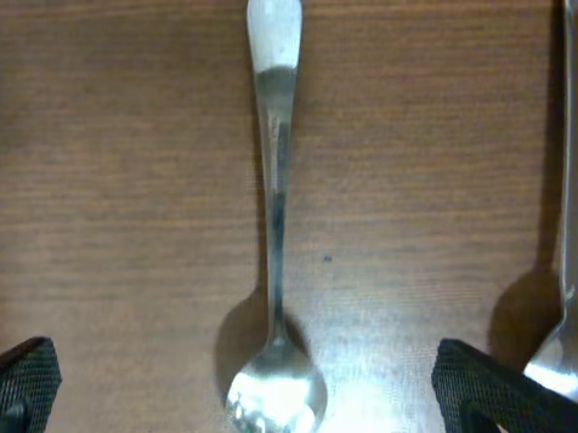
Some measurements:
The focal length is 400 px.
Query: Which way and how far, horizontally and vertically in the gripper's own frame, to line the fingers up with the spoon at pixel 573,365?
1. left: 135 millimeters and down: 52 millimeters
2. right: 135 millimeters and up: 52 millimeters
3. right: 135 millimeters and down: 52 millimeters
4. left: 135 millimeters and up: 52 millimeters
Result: 3
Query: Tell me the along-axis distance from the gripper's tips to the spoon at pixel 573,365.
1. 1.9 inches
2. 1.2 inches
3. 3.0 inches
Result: 1
